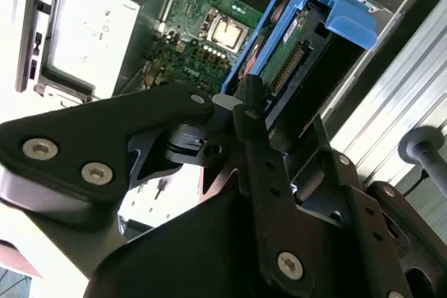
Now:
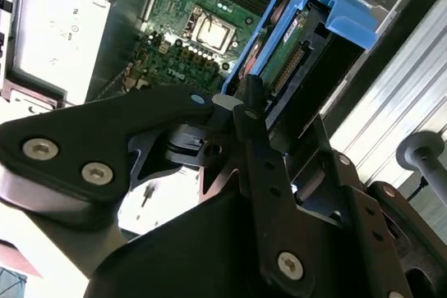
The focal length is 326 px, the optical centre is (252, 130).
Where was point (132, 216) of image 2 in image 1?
[145, 208]
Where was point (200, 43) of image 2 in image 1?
[215, 42]
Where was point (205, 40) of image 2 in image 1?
[219, 40]
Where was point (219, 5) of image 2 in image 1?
[234, 7]
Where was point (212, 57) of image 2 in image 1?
[226, 56]
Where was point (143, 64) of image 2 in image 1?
[161, 62]
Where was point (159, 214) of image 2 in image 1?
[170, 208]
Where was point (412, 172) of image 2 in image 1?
[413, 166]
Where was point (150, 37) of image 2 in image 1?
[168, 37]
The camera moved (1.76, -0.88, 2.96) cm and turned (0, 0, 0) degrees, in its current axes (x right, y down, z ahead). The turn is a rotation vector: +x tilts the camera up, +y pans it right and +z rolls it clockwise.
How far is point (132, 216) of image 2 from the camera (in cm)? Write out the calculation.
Same point in image 1: (145, 208)
Lens distortion: small
Without the rotation = (145, 208) rotated by (0, 0, 0) degrees = (145, 208)
Disparity in x = 145 - 132 = 13 px
Pixels from centre = 145 - 252 = -107 px
Depth = (focal length * move right - pixels from centre * move ahead) / disparity = (326 * 1.76 - (-107) * 2.96) / 13 = (573.76 - (-316.72)) / 13 = 890.48 / 13 = 68.5 cm
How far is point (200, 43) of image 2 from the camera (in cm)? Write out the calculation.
Same point in image 1: (215, 42)
Lens distortion: small
Without the rotation = (215, 42) rotated by (0, 0, 0) degrees = (215, 42)
Disparity in x = 215 - 200 = 15 px
Pixels from centre = 215 - 252 = -37 px
Depth = (focal length * move right - pixels from centre * move ahead) / disparity = (326 * 1.76 - (-37) * 2.96) / 15 = (573.76 - (-109.52)) / 15 = 683.28 / 15 = 45.6 cm
